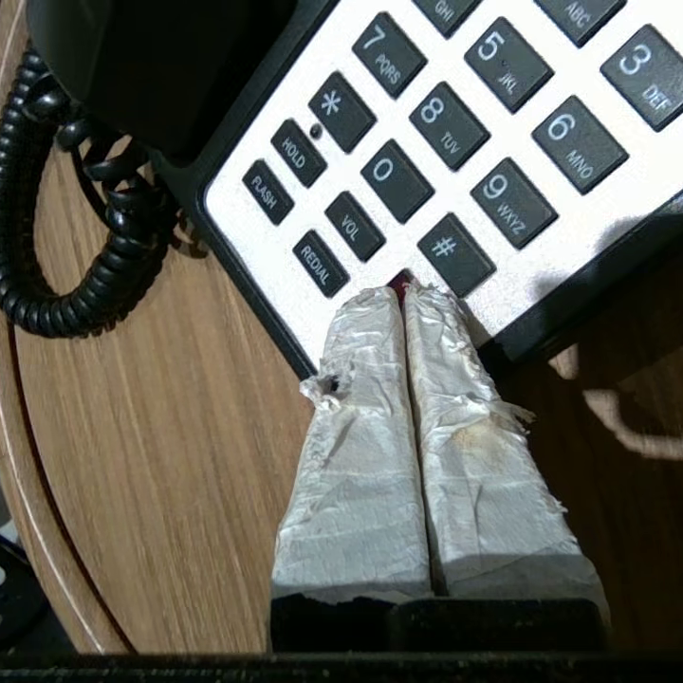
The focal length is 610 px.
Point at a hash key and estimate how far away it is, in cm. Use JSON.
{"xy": [447, 245], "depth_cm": 12.4}
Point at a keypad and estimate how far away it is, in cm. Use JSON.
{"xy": [384, 48], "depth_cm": 12.4}
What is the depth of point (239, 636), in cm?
20.7
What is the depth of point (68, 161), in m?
0.22
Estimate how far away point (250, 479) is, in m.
0.20
